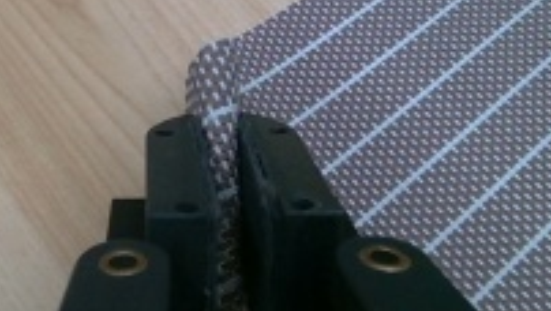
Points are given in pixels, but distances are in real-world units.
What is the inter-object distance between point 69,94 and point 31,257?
0.039 metres

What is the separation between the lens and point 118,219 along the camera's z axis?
84 millimetres

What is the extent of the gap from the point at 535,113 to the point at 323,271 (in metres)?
0.095

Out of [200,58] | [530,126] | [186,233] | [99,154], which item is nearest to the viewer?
[186,233]

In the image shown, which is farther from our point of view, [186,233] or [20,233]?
[20,233]

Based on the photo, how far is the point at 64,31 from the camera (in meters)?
0.138

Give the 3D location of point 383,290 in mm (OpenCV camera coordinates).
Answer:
(11, 14, 68)

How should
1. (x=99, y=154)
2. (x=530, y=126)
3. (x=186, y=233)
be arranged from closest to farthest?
(x=186, y=233) < (x=99, y=154) < (x=530, y=126)

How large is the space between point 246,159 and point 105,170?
0.155 ft

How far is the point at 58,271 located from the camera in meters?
0.116

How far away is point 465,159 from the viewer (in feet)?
0.476

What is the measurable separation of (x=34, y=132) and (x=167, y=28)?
42mm

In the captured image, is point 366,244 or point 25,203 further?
point 25,203

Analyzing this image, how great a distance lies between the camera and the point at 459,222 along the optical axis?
12.9 cm

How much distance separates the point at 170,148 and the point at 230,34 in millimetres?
65

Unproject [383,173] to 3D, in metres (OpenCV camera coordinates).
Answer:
(0.023, 0.004, 0.138)

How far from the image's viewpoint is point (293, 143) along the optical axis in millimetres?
95

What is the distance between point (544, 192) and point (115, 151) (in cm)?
9.6

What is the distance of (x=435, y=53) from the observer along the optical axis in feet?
0.510

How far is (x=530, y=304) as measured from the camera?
115mm

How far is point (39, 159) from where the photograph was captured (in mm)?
124

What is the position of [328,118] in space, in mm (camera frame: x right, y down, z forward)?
(11, -8, 136)

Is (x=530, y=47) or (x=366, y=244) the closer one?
(x=366, y=244)
